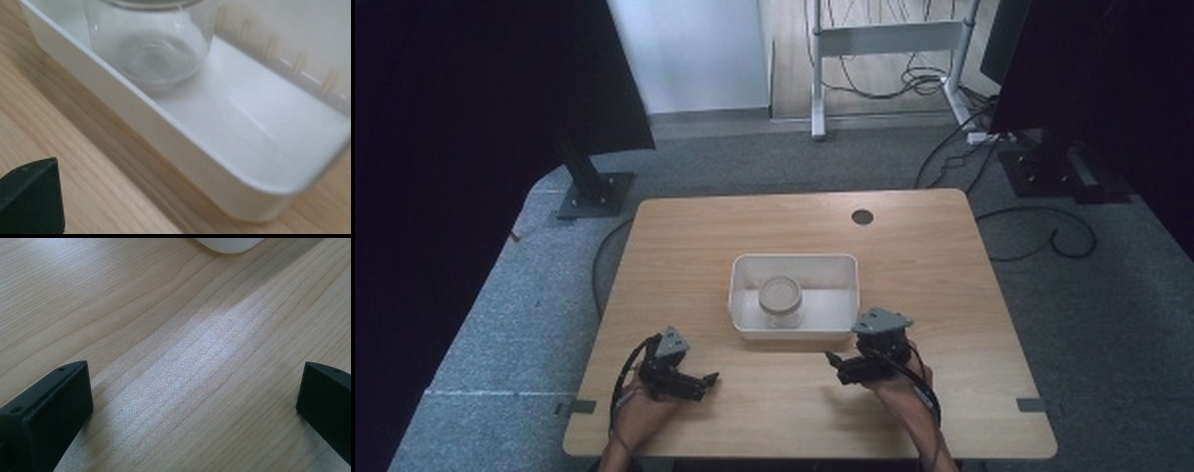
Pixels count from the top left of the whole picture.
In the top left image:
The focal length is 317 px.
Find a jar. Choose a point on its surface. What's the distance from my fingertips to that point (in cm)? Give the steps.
Where the fingertips would meet: at (204, 170), depth ≈ 11.2 cm
Jar: at (153, 34), depth ≈ 17.3 cm
Forward = object depth - fingertip depth = 17.3 - 11.2 = 6.1 cm
Right of the fingertips ≈ -2.3 cm
Down from the fingertips ≈ -7.1 cm
Straight-line distance = √(forward² + right² + down²) = √(6.1² + (-2.3)² + (-7.1)²) = 9.6 cm
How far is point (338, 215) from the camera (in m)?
0.174
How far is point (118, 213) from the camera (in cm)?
16.8
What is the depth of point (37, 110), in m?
0.206
